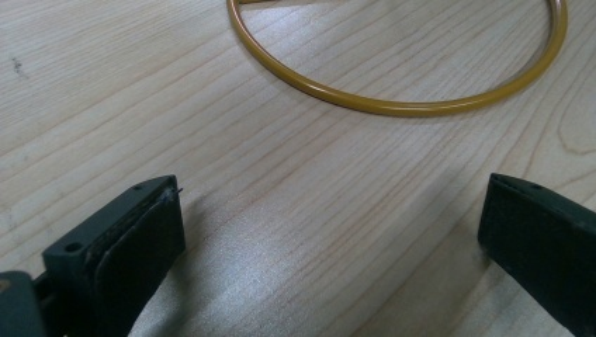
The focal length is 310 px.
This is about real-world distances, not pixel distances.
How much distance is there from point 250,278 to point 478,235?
0.071 meters

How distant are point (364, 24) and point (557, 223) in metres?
0.114

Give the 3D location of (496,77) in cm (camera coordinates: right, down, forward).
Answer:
(8.2, -3.8, 12.5)

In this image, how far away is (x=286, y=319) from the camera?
87 mm

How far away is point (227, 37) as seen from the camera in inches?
5.43

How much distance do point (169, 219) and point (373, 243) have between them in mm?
60

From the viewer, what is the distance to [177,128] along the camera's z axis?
0.116 metres

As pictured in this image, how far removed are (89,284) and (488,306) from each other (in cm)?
9.9

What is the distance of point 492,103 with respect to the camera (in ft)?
0.393

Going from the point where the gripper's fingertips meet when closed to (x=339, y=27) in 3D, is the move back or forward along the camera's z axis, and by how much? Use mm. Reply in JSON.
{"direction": "forward", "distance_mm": 26}

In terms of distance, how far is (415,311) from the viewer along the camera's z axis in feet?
0.285

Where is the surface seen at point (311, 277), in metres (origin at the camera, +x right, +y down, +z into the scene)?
(0.004, 0.033, 0.092)

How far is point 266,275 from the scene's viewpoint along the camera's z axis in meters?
0.092

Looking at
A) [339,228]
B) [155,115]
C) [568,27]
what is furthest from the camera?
[568,27]

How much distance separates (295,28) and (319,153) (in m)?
0.066

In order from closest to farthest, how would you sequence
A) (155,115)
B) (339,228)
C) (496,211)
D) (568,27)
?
(496,211), (339,228), (155,115), (568,27)

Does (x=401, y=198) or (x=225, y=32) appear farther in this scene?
(x=225, y=32)

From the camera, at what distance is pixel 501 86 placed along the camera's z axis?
0.404 feet

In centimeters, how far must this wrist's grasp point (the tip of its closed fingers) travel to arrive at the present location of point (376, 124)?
3.2

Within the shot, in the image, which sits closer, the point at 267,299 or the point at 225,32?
the point at 267,299

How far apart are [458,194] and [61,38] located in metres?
0.180

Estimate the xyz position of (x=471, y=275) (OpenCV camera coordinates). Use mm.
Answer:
(52, 32, 91)

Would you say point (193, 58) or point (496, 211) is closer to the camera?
point (496, 211)

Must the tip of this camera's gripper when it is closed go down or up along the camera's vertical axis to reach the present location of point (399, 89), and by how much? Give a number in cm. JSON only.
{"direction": "up", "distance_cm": 4.0}

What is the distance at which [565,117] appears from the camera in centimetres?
11.6

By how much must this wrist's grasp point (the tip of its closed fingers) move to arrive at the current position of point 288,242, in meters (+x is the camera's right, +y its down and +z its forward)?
(-0.013, 0.016, -0.017)

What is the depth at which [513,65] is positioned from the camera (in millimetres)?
128
